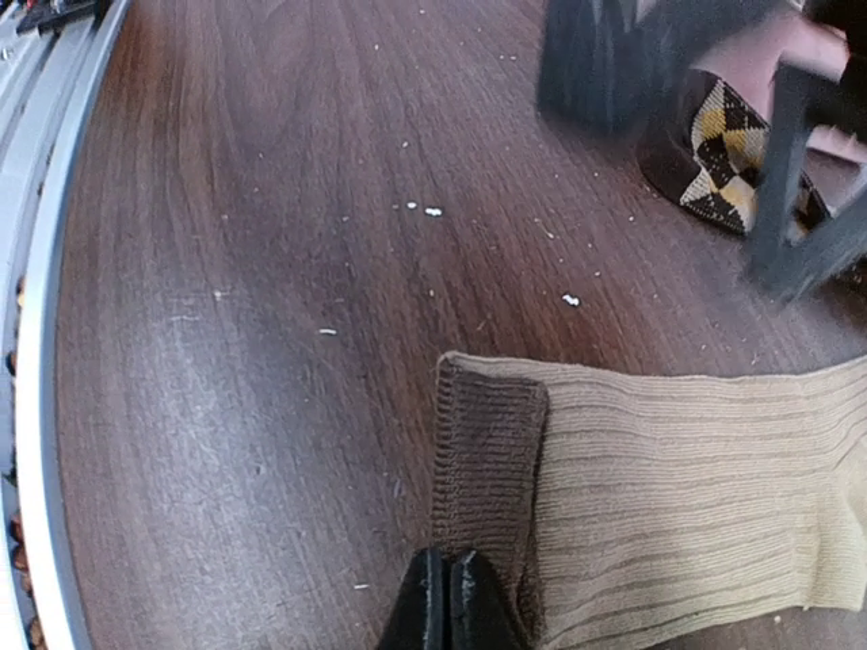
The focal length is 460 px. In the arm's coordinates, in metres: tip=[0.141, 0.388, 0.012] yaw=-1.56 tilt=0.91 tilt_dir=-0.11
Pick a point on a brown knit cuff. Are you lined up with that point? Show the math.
Brown knit cuff: pixel (489, 416)
Going straight down, the gripper lands at: (444, 567)
Error right in the picture ≈ 0.011 m
Error up in the picture ≈ 0.037 m
Picture right, in the arm's axes = (cos(yaw), sin(yaw)) = (cos(-1.56), sin(-1.56)) = (0.011, -1.000)
Picture up, in the arm's axes = (-sin(yaw), cos(yaw)) = (1.000, 0.011)
Move = error right * picture right + error up * picture up = 0.011 * (0.011, -1.000) + 0.037 * (1.000, 0.011) = (0.037, -0.011) m
Goal = tip + move = (0.141, 0.388) + (0.037, -0.011) = (0.178, 0.377) m
Distance to move = sqrt(0.037^2 + (-0.011)^2) = 0.039 m
Lined up (within 0.02 m)? 0.039 >= 0.02, so no
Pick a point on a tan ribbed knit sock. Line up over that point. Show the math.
Tan ribbed knit sock: pixel (702, 500)
Going straight down, the gripper lands at: (444, 567)
Error right in the picture ≈ 0.076 m
Error up in the picture ≈ 0.011 m
Picture right, in the arm's axes = (cos(yaw), sin(yaw)) = (cos(-1.56), sin(-1.56)) = (0.011, -1.000)
Picture up, in the arm's axes = (-sin(yaw), cos(yaw)) = (1.000, 0.011)
Move = error right * picture right + error up * picture up = 0.076 * (0.011, -1.000) + 0.011 * (1.000, 0.011) = (0.012, -0.076) m
Goal = tip + move = (0.141, 0.388) + (0.012, -0.076) = (0.153, 0.312) m
Distance to move = sqrt(0.012^2 + (-0.076)^2) = 0.077 m
Already lined up (within 0.02 m)? 0.077 >= 0.02, so no
